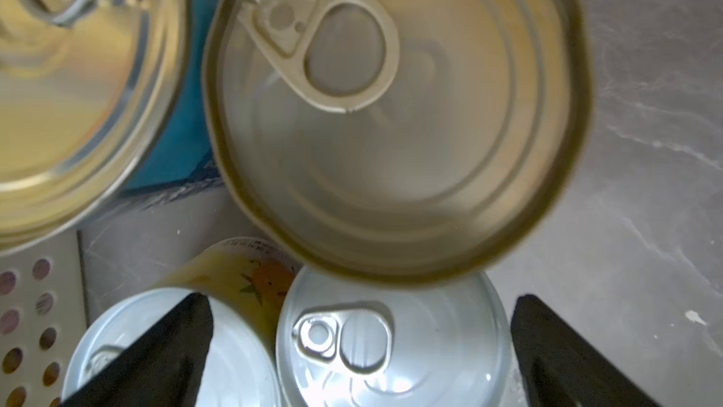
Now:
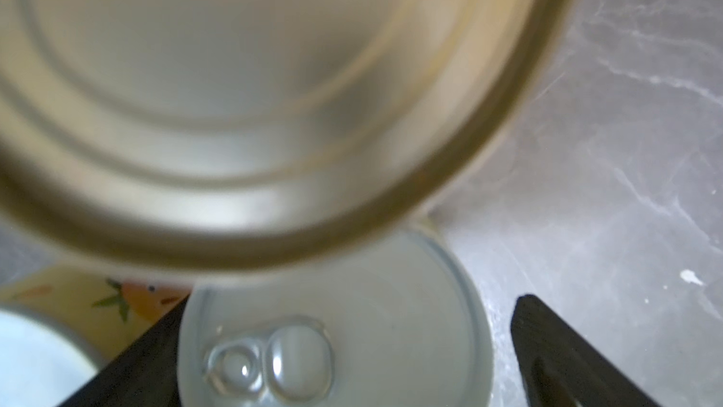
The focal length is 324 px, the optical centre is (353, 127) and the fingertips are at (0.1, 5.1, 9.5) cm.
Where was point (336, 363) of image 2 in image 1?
[391, 345]
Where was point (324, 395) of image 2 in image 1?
[379, 368]
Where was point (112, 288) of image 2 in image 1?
[247, 280]
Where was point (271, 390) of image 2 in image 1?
[340, 358]
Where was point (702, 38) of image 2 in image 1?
[696, 111]
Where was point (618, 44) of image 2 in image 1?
[624, 114]
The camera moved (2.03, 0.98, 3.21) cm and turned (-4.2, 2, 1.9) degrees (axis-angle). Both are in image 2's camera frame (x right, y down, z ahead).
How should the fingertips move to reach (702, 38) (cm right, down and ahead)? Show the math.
Match in image 1: (696, 111)
Lens distortion: small, but non-square pixels can throw off triangulation
Depth by eye ≈ 13.9 cm
Right of the camera ≈ 15.0 cm
Down from the camera ≈ -3.6 cm
Offset = (right, down, depth) - fingertips = (15.0, -3.6, 13.9) - (0.1, 5.1, 9.5) = (14.9, -8.7, 4.4) cm
Between the fingers? no
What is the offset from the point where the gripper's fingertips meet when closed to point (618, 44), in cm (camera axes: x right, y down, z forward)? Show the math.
Match in image 1: (624, 114)
Lens distortion: small, but non-square pixels can throw off triangulation
Depth by eye ≈ 13.9 cm
Right of the camera ≈ 11.4 cm
Down from the camera ≈ -3.3 cm
Offset = (right, down, depth) - fingertips = (11.4, -3.3, 13.9) - (0.1, 5.1, 9.5) = (11.3, -8.4, 4.4) cm
Between the fingers? no
